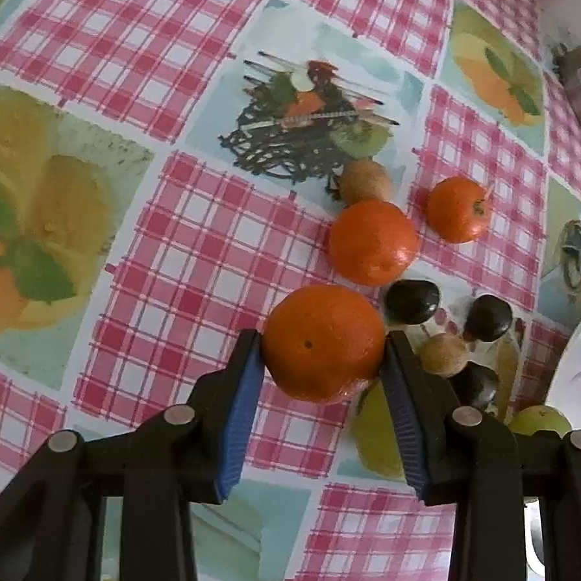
Prompt: Ignore everything else; how wide is the orange? Roughly is fine.
Response: Approximately 4 cm.

Prompt: Which has the lower depth value, the orange or the checked tablecloth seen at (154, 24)?
Response: The orange is closer to the camera.

